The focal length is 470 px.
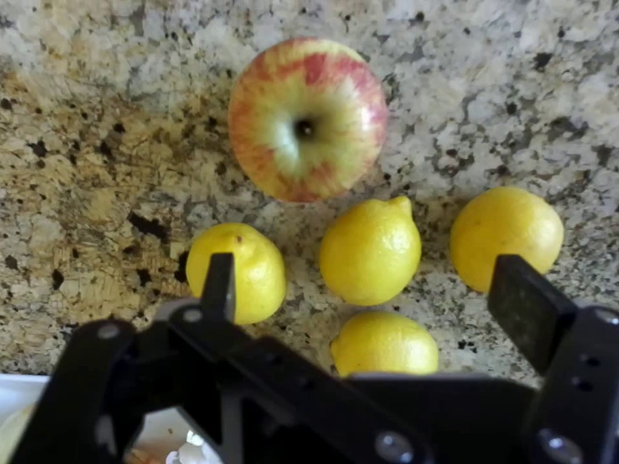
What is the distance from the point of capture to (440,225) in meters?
0.317

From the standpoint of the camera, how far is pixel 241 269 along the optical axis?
0.273 metres

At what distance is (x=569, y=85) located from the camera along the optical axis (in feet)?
0.914

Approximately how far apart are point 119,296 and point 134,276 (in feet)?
0.075

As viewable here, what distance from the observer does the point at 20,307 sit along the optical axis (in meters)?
0.358

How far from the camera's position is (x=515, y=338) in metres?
0.149

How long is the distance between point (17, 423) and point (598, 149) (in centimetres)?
42.8

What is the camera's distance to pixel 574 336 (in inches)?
4.23

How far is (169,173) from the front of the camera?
1.010 ft

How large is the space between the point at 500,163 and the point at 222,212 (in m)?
0.180

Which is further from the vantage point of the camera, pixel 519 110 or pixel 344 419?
pixel 519 110

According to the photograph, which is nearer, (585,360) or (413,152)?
(585,360)

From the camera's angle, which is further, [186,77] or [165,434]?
[165,434]

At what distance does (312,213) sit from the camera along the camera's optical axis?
317 mm

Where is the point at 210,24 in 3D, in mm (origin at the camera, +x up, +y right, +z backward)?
(120, -57, -269)

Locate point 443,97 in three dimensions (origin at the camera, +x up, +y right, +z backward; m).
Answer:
(0.079, 0.078, -0.283)

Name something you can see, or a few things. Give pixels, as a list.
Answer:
- round red-and-yellow apple (307,120)

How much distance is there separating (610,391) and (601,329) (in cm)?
3.1
